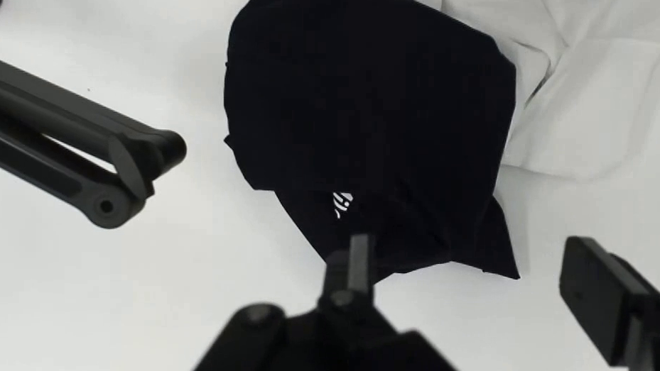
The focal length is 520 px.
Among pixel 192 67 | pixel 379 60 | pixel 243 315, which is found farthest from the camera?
pixel 192 67

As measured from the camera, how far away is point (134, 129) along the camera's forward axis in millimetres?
323

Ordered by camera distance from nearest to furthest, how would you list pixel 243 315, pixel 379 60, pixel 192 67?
pixel 243 315 → pixel 379 60 → pixel 192 67

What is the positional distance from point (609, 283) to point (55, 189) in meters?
0.27

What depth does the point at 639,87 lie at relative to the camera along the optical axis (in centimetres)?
45.8

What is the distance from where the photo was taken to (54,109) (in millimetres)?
298

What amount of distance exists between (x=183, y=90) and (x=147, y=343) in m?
0.27

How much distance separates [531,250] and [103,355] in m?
0.47

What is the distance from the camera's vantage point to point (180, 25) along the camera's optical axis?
1.651 ft

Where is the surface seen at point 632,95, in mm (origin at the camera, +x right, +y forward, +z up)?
(276, 459, 83)

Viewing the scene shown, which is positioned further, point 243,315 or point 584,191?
point 584,191

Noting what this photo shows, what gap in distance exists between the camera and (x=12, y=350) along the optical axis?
0.57 m

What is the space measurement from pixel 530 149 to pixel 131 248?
0.41m

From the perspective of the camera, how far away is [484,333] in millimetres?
553

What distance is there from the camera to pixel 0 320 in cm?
56.8

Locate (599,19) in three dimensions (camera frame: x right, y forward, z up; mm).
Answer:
(224, 423, 138)

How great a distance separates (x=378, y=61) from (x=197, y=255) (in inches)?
10.94

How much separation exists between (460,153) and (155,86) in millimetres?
294

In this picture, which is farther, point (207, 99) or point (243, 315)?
point (207, 99)

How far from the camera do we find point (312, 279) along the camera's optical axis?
548 mm

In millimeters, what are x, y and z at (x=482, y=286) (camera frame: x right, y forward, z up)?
(163, 542, -109)

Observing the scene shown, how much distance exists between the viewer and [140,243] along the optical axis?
54.7 centimetres

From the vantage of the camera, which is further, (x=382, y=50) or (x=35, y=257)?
(x=35, y=257)
